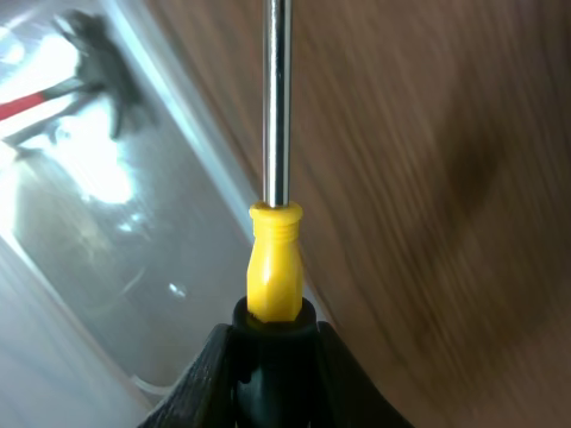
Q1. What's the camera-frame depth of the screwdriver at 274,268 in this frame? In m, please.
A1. 0.083

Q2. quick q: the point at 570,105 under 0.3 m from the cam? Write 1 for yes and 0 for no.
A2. 1

